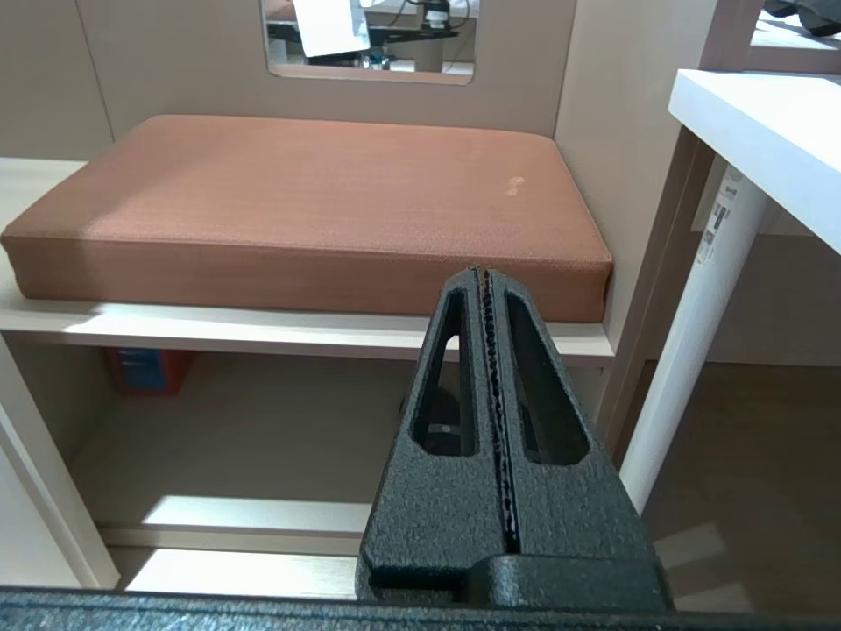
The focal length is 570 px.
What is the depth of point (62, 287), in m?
0.626
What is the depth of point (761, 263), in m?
1.151
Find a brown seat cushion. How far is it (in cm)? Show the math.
Position in the image: (273, 213)
Edges: (34, 203), (595, 227)
Apparent span = sqrt((595 - 34)^2 + (227 - 203)^2) = 562 px
Physical span: about 64.3 cm
Depth = focal length * physical span / apparent span = 570 * 64.3 / 562 = 65.2 cm
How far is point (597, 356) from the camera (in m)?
0.613
